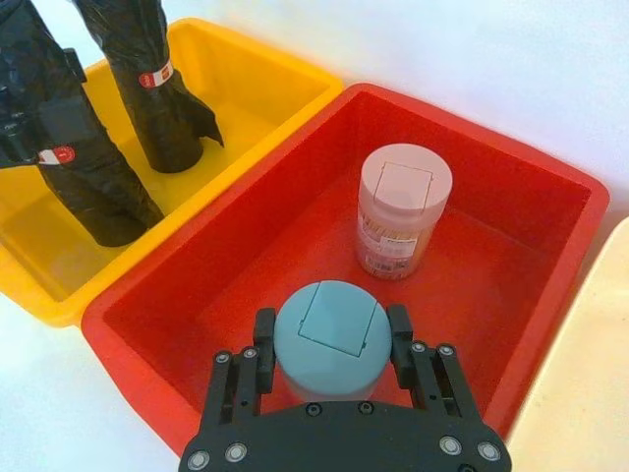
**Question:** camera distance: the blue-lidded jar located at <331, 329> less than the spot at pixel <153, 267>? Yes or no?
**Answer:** Yes.

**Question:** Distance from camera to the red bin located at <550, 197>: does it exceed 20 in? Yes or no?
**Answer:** No.

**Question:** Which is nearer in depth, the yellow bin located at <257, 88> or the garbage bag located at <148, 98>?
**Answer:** garbage bag

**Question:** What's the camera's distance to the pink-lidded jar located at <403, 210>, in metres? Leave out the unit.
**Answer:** 0.199

